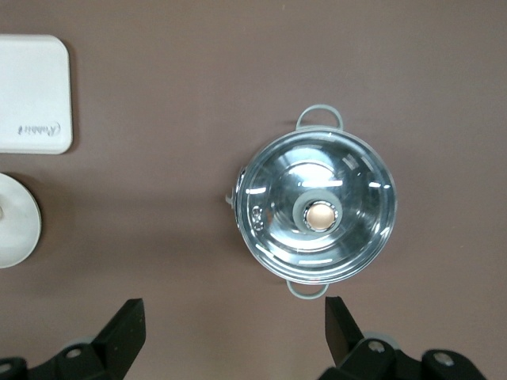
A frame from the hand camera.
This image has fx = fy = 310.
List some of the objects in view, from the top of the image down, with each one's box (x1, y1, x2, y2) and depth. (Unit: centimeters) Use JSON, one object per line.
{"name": "white plastic box", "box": [0, 35, 72, 154], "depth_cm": 59.5}
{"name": "pot with glass lid", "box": [227, 104, 397, 299], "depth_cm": 41.7}
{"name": "white round lid", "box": [0, 173, 41, 268], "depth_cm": 61.4}

